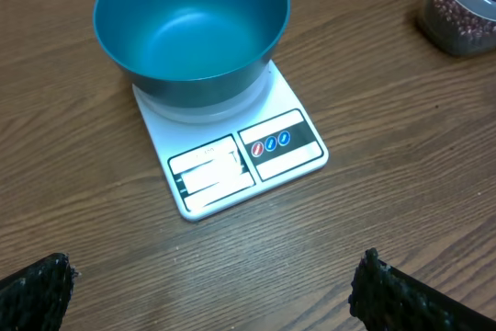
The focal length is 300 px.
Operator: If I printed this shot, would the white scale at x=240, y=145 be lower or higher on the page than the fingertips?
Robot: Higher
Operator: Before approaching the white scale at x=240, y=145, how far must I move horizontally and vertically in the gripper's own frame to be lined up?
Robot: Right by 2.2 cm, then down by 3.7 cm
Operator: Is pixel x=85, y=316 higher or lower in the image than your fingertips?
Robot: Lower
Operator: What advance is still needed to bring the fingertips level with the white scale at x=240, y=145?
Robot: 19.6 cm
